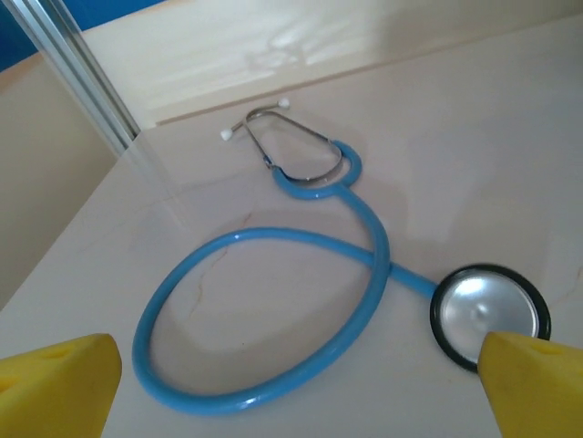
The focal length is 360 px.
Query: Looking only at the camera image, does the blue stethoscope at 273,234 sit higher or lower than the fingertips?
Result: Higher.
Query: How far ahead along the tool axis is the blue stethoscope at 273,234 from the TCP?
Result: 5.7 inches.
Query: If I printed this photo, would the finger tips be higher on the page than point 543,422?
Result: Yes.
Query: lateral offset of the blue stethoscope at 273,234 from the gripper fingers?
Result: 0.6 inches left.
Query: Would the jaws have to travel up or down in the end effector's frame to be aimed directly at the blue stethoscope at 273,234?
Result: Down.
